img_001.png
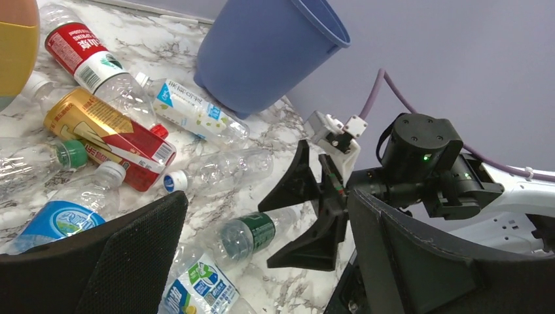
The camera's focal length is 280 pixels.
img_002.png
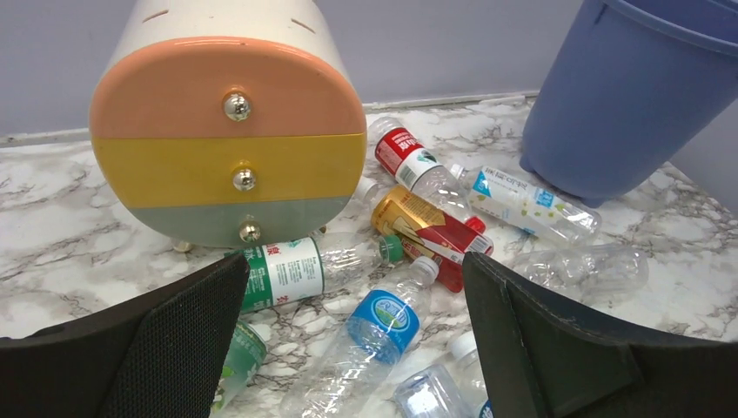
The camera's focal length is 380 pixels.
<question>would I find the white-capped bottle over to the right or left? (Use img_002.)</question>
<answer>right</answer>
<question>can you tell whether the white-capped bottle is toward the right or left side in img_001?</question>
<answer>left</answer>
